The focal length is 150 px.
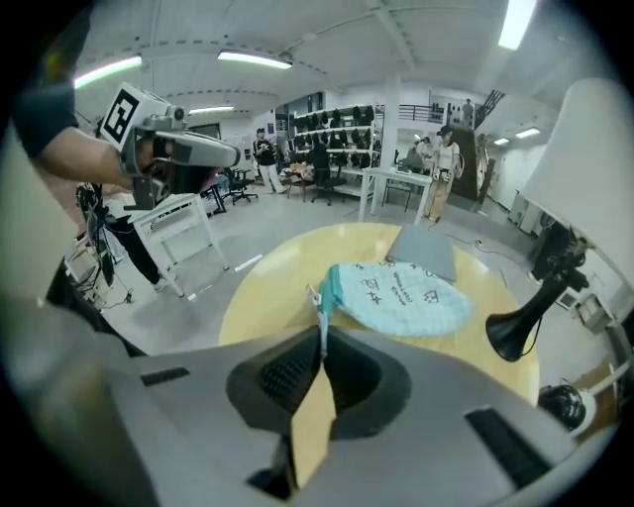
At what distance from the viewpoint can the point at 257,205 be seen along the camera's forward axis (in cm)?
288.0

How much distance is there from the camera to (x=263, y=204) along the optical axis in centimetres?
291.1

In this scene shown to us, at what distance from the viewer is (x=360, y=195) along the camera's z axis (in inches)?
114.66

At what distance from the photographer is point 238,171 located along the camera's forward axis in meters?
2.751

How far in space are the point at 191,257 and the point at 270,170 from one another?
8.728 ft

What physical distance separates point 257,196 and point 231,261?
7.851ft

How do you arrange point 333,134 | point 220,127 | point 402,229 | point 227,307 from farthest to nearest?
point 220,127 > point 333,134 > point 227,307 > point 402,229

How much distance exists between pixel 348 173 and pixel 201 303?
3.430 metres

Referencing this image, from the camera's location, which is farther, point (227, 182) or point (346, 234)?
point (227, 182)

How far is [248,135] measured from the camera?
4.481 metres

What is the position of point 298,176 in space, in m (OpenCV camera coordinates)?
(-0.525, -1.606, 2.999)

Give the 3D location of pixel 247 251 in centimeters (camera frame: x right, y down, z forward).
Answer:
(-88.5, -0.1, 163.0)

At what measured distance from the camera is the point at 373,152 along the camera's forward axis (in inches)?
95.34

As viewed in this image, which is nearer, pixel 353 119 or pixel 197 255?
pixel 197 255

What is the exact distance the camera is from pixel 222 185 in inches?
113.55

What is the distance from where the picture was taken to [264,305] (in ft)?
0.762

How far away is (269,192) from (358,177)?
222.9 cm
